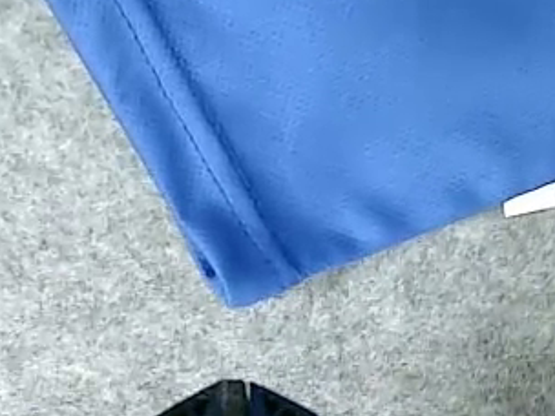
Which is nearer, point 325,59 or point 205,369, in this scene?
point 325,59

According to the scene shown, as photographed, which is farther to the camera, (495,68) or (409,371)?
(409,371)

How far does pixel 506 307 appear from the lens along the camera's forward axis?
0.707 ft

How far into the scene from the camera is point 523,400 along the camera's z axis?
22.6cm

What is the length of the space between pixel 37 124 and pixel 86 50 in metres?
0.022

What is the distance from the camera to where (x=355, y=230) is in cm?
20.7

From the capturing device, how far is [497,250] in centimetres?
21.0

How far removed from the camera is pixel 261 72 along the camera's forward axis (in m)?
0.193

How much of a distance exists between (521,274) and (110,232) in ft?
0.345

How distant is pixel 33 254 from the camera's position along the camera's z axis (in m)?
0.212

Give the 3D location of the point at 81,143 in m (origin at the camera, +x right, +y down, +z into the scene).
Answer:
(-0.047, -0.015, 0.201)

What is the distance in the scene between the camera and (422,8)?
7.37 inches

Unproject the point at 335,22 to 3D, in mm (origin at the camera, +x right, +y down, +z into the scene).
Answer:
(13, -41, 189)

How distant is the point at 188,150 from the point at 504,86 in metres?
0.075

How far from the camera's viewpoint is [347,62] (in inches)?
7.56

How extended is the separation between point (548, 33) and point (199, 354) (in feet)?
0.387
